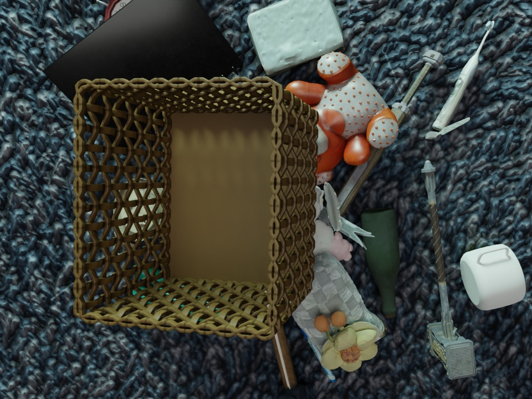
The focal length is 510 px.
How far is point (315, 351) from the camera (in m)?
0.825
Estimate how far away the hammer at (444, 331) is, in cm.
78.1
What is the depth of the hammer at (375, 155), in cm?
78.0
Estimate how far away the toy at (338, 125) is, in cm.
75.1
